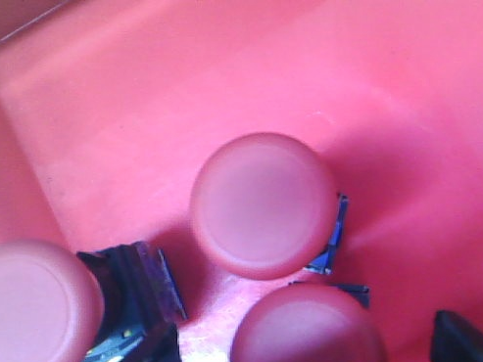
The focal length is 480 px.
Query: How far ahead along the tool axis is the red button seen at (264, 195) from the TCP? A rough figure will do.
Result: approx. 0.02 meters
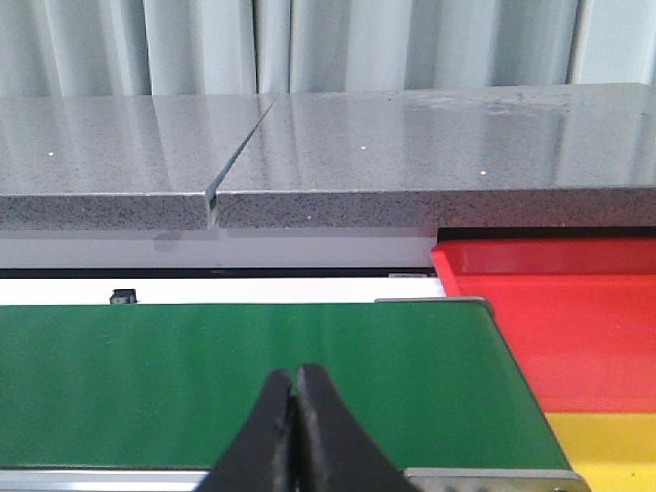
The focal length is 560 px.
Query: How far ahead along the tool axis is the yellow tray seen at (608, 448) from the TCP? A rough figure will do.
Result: approx. 0.17 meters
